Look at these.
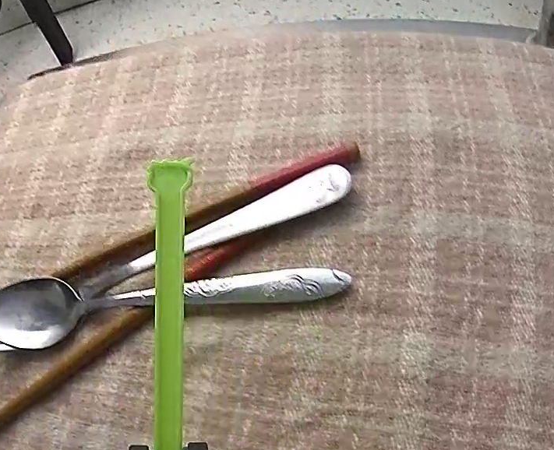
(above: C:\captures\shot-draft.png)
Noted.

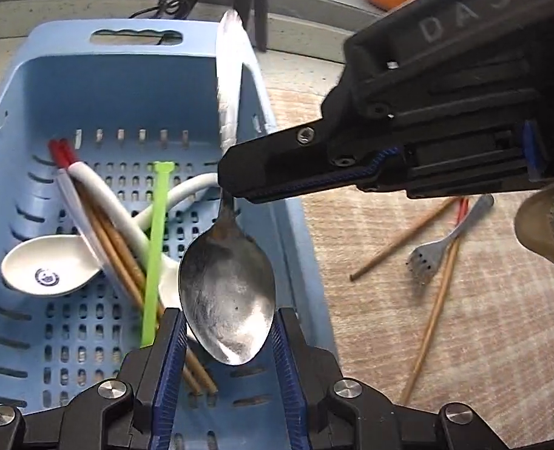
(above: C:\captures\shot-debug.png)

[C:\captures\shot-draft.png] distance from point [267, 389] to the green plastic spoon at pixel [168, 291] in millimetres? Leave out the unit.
65
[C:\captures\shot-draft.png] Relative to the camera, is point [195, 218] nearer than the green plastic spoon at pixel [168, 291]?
No.
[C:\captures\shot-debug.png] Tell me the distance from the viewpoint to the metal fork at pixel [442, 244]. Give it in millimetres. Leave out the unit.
280
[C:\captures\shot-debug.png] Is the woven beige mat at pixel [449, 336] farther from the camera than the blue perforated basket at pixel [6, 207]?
Yes.
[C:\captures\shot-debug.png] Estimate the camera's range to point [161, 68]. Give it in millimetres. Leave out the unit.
241
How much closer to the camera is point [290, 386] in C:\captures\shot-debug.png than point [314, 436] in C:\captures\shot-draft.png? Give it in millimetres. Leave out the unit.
66
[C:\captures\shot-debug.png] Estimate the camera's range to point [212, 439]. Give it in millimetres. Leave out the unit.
173
